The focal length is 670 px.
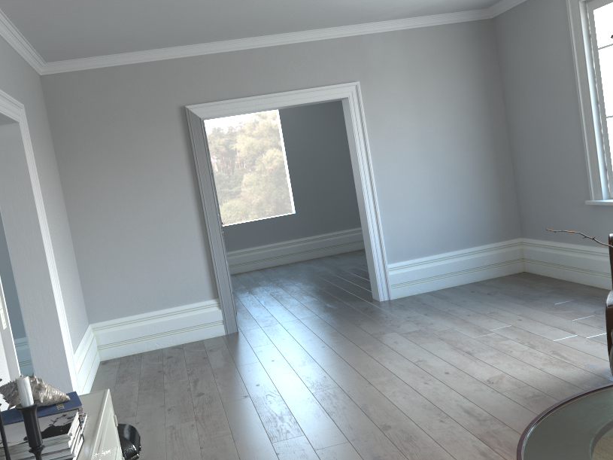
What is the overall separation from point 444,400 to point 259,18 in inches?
136

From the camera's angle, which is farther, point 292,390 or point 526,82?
point 526,82

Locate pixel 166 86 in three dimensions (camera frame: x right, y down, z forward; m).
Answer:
(-1.30, -1.33, 6.20)

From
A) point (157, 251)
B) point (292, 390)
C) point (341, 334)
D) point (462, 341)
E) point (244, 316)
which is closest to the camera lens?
point (292, 390)

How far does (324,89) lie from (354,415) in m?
3.60

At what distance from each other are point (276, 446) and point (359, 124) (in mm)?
3786

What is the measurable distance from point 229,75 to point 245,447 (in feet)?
12.4

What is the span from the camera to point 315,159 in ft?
35.0

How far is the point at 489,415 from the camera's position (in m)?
3.55

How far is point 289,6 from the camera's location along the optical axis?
5.33 m

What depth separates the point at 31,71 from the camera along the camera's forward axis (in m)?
5.51

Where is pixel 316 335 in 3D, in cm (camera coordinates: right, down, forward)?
(9, 92, 583)

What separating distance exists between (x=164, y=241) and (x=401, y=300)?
2.39 metres

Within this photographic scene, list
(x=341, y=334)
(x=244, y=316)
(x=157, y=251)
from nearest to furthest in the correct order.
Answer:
(x=341, y=334) → (x=157, y=251) → (x=244, y=316)

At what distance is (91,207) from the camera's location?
611cm

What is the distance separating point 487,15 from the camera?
22.4 feet

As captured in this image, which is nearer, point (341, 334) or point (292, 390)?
point (292, 390)

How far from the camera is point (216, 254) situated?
6364mm

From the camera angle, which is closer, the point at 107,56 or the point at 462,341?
the point at 462,341

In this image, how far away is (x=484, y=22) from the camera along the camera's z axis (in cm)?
686

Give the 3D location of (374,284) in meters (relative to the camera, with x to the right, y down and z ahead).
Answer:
(0.69, 0.55, 6.84)

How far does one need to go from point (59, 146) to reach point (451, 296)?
393cm

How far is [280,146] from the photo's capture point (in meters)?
12.9
